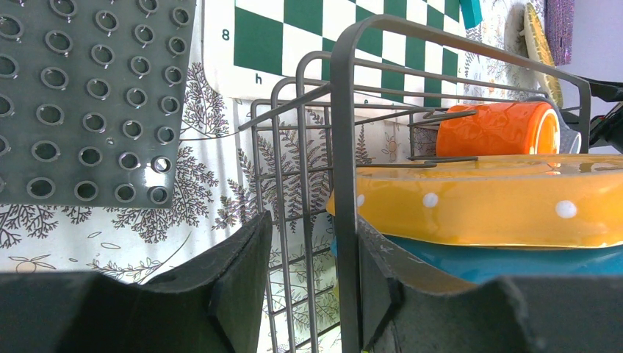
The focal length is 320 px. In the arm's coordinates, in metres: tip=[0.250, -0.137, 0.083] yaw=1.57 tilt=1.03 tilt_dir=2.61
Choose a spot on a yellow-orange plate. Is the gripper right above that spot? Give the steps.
Yellow-orange plate: pixel (528, 200)
Where the gripper would land: (235, 204)
Error right in the picture ≈ 0.051 m
Error up in the picture ≈ 0.011 m
Picture right, in the arm's axes = (cos(yaw), sin(yaw)) = (cos(1.57), sin(1.57)) = (0.001, 1.000)
Picture up, in the arm's axes = (-sin(yaw), cos(yaw)) = (-1.000, 0.001)
Move = error right × picture right + error up × picture up = 0.051 × (0.001, 1.000) + 0.011 × (-1.000, 0.001) = (-0.011, 0.051) m
Target = tip + move = (0.250, -0.137) + (-0.011, 0.051) = (0.239, -0.086) m
Length of the move = √((-0.011)² + 0.051²) = 0.052 m
Lined up (within 0.02 m)? 0.052 ≥ 0.02, so no
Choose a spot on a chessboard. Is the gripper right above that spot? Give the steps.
Chessboard: pixel (260, 34)
Where the gripper would land: (235, 204)
Error right in the picture ≈ 0.017 m
Error up in the picture ≈ 0.112 m
Picture right, in the arm's axes = (cos(yaw), sin(yaw)) = (cos(1.57), sin(1.57)) = (0.001, 1.000)
Picture up, in the arm's axes = (-sin(yaw), cos(yaw)) = (-1.000, 0.001)
Move = error right × picture right + error up × picture up = 0.017 × (0.001, 1.000) + 0.112 × (-1.000, 0.001) = (-0.112, 0.017) m
Target = tip + move = (0.250, -0.137) + (-0.112, 0.017) = (0.138, -0.120) m
Length of the move = √((-0.112)² + 0.017²) = 0.113 m
Lined up (within 0.02 m)? 0.113 ≥ 0.02, so no
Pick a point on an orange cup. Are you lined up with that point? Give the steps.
Orange cup: pixel (513, 128)
Where the gripper would land: (235, 204)
Error right in the picture ≈ 0.221 m
Error up in the picture ≈ 0.058 m
Picture right, in the arm's axes = (cos(yaw), sin(yaw)) = (cos(1.57), sin(1.57)) = (0.001, 1.000)
Picture up, in the arm's axes = (-sin(yaw), cos(yaw)) = (-1.000, 0.001)
Move = error right × picture right + error up × picture up = 0.221 × (0.001, 1.000) + 0.058 × (-1.000, 0.001) = (-0.058, 0.221) m
Target = tip + move = (0.250, -0.137) + (-0.058, 0.221) = (0.192, 0.084) m
Length of the move = √((-0.058)² + 0.221²) = 0.228 m
Lined up (within 0.02 m)? 0.228 ≥ 0.02, so no
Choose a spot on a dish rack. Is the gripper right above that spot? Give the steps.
Dish rack: pixel (340, 87)
Where the gripper would land: (235, 204)
Error right in the picture ≈ -0.012 m, after correcting for the viewing angle (in raw pixels, the point is right of the landing spot)
Error up in the picture ≈ 0.053 m
Picture right, in the arm's axes = (cos(yaw), sin(yaw)) = (cos(1.57), sin(1.57)) = (0.001, 1.000)
Picture up, in the arm's axes = (-sin(yaw), cos(yaw)) = (-1.000, 0.001)
Move = error right × picture right + error up × picture up = -0.012 × (0.001, 1.000) + 0.053 × (-1.000, 0.001) = (-0.053, -0.012) m
Target = tip + move = (0.250, -0.137) + (-0.053, -0.012) = (0.197, -0.149) m
Length of the move = √((-0.053)² + (-0.012)²) = 0.054 m
Lined up (within 0.02 m)? 0.054 ≥ 0.02, so no
